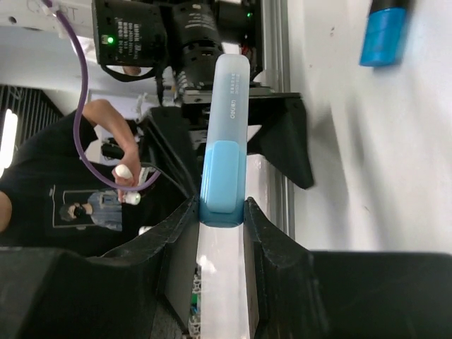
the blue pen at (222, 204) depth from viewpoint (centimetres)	14
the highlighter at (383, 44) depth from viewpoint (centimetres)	18
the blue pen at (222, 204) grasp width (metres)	0.02
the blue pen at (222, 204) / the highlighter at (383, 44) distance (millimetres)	151
